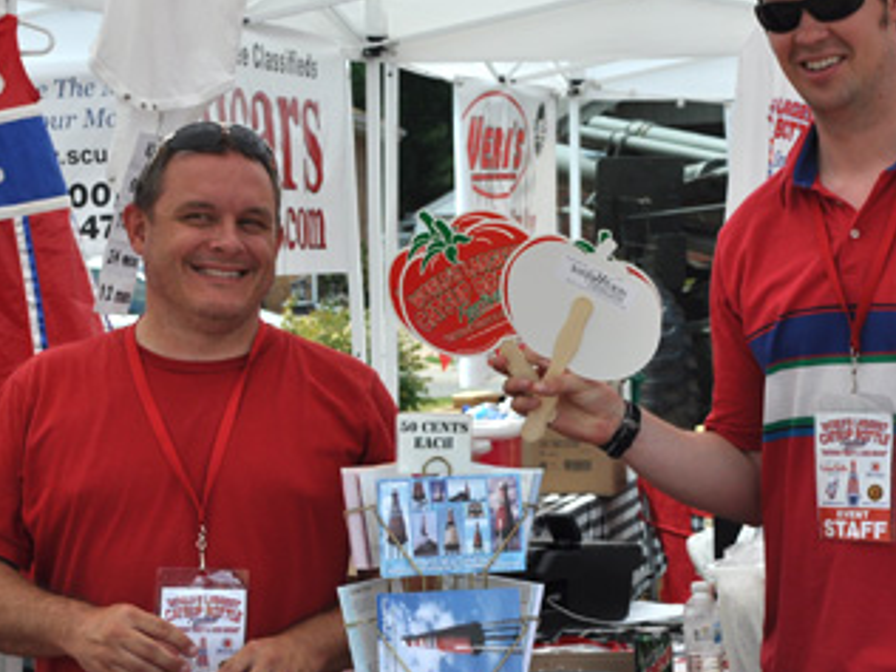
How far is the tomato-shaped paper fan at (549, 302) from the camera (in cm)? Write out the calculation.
Edge pixels: (502, 307), (662, 307)
Physical size ≈ 18.7 cm
Size in the image = 662 - 502 = 160 px
Focal length ≈ 1970 px
Distance = focal length × physical size / size in the image = 1970 × 18.7 / 160 = 230.2 cm
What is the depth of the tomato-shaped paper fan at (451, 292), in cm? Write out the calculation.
Edge pixels: (462, 214), (462, 356)
Physical size ≈ 17.6 cm
Size in the image = 356 - 214 = 142 px
Distance = focal length × physical size / size in the image = 1970 × 17.6 / 142 = 244.2 cm
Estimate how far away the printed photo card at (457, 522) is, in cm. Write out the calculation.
Edge pixels: (376, 517), (535, 512)
Physical size ≈ 16.4 cm
Size in the image = √((535 - 376)² + (517 - 512)²) = 159 px
Distance = focal length × physical size / size in the image = 1970 × 16.4 / 159 = 203.2 cm
